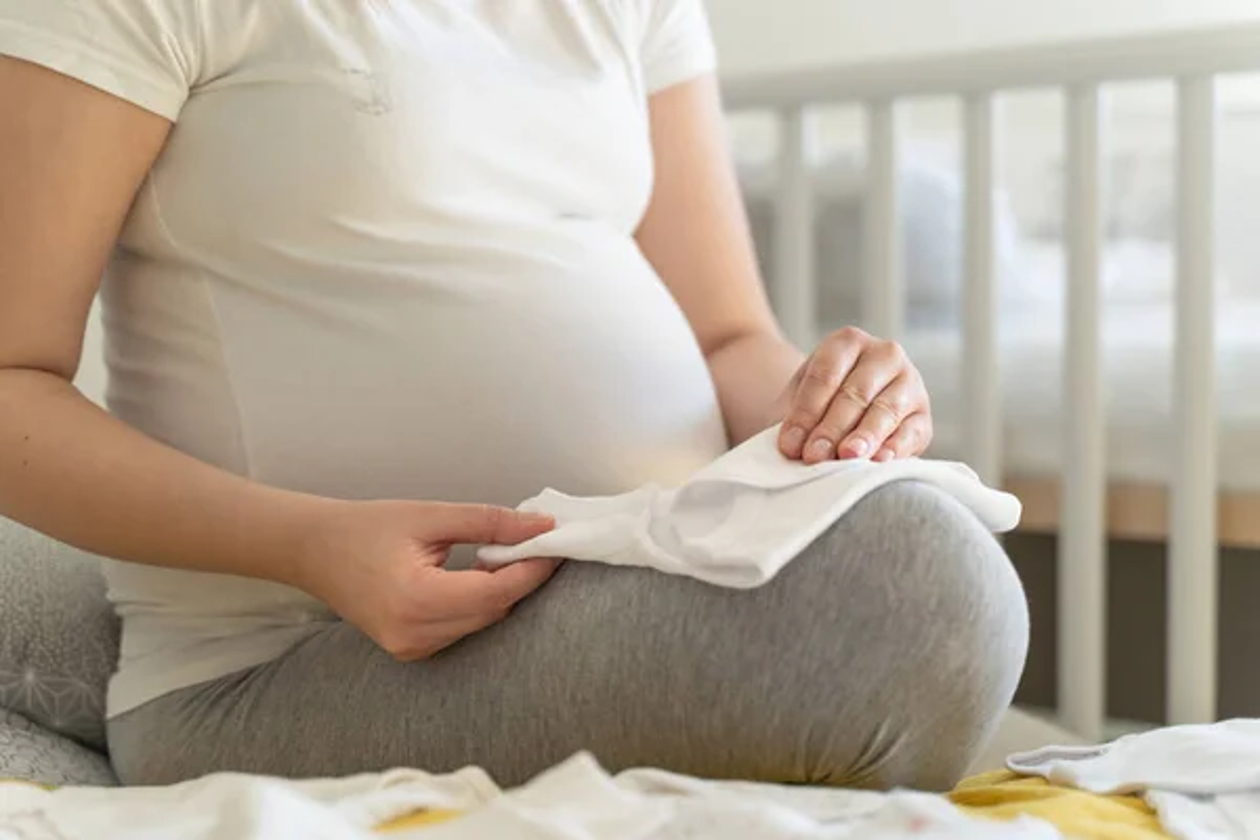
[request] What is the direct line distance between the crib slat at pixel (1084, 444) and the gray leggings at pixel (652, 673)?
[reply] Approximately 1.05 metres.
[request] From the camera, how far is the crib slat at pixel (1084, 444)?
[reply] Approximately 2.38 metres.
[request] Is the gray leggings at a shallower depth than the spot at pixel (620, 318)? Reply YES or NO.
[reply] YES.
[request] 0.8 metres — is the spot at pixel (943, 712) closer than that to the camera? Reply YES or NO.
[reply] NO.
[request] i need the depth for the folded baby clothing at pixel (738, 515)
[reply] Approximately 1.44 metres.
